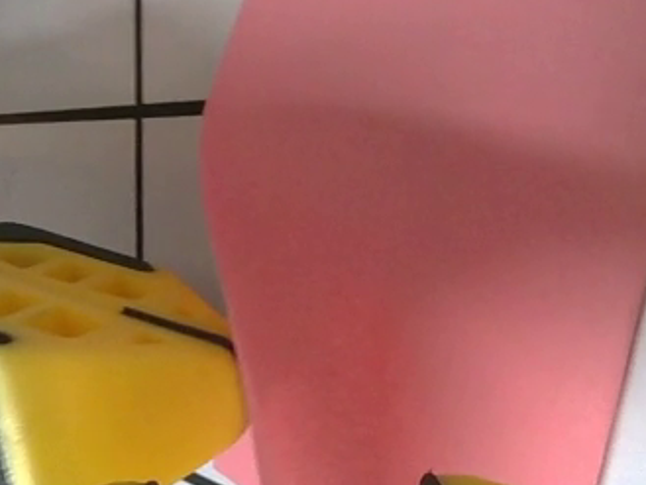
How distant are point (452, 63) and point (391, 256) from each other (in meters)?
0.040

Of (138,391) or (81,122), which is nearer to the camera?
(138,391)

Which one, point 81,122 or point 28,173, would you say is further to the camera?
point 28,173

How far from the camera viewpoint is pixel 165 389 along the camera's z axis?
11.9 cm

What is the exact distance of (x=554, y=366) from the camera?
0.453 ft

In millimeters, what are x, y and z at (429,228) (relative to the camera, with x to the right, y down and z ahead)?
(21, -3, 154)

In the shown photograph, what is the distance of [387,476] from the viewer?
0.165 metres

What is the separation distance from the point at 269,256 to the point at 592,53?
86mm

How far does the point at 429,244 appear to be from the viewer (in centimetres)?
15.4

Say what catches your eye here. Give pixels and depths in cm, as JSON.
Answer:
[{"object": "pink sheet", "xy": [491, 126], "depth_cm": 14.3}]

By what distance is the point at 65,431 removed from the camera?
11.1 centimetres

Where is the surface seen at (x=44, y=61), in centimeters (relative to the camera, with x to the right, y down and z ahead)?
(-9.3, -6.0, 25.1)

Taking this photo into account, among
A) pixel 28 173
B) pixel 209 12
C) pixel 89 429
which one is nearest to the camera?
pixel 89 429

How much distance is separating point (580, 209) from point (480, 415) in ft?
0.143

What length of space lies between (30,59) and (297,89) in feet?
0.421

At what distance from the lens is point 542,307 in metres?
0.139

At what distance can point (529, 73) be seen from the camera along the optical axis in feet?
0.451

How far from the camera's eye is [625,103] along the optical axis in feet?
0.416
